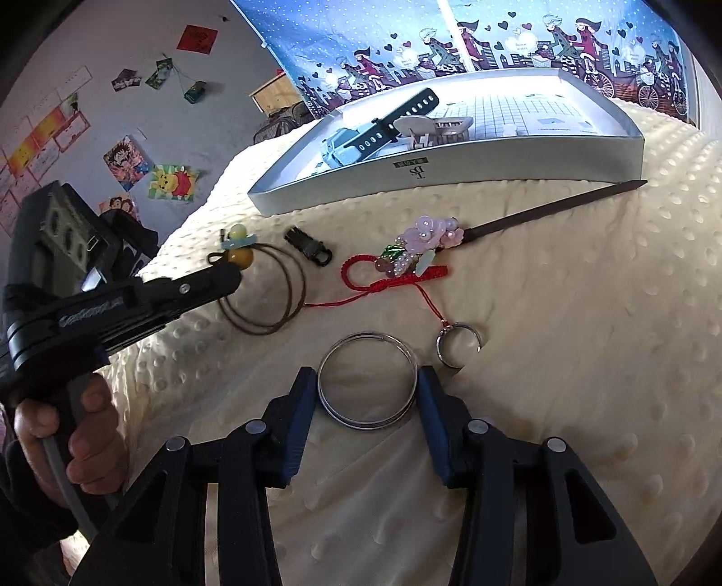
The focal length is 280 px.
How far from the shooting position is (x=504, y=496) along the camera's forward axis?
0.047 metres

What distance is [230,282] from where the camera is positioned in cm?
14.9

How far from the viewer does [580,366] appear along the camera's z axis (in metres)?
0.077

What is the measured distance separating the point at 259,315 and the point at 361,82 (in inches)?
40.60

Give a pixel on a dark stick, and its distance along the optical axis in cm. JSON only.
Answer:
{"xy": [555, 208], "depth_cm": 12.1}

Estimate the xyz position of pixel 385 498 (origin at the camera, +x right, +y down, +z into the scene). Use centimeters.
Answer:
(0.8, 6.6, 7.7)

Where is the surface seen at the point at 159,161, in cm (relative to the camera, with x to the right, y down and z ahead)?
(-148.4, -104.2, 141.3)

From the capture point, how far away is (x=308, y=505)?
0.274 ft

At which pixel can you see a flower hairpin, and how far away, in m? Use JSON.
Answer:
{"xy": [429, 238], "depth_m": 0.141}

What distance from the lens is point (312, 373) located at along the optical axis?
0.358ft

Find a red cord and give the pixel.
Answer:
(388, 283)

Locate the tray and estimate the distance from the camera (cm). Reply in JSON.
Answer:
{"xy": [451, 166], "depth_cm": 15.6}

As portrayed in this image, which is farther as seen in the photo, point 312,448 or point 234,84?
point 234,84

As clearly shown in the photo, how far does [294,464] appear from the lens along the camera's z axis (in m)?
0.073

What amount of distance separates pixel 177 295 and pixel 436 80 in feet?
1.290

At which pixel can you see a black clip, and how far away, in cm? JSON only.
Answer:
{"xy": [312, 245], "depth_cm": 18.4}

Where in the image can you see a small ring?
[456, 347]

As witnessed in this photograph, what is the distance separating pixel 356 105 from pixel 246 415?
16.93 inches

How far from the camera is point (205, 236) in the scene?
28.0 cm

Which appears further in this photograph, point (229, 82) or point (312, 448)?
point (229, 82)

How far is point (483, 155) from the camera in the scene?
5.49 inches

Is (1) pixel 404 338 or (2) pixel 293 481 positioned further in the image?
(1) pixel 404 338

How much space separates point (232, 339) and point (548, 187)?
8.93 inches
